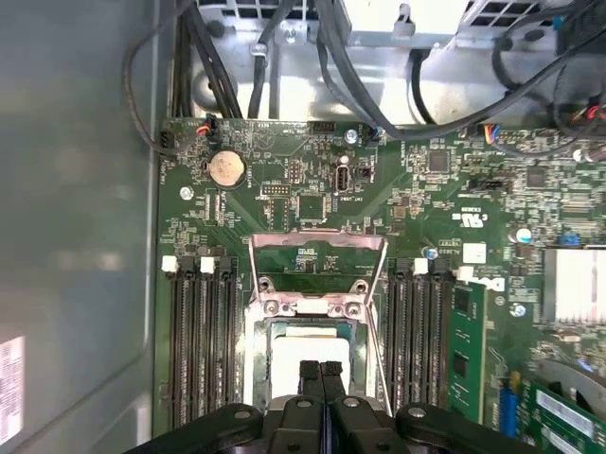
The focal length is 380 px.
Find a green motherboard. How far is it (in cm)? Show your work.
Pixel: (461, 207)
Edge pixels: (157, 277), (543, 277)
Size in pixels = 543 − 157 = 386 px
Physical size ≈ 22.5 cm
Depth = focal length × physical size ÷ size in pixels = 380 × 22.5 ÷ 386 = 22.2 cm
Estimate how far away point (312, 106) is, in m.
0.233
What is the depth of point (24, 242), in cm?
11.4
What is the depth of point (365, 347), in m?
0.216
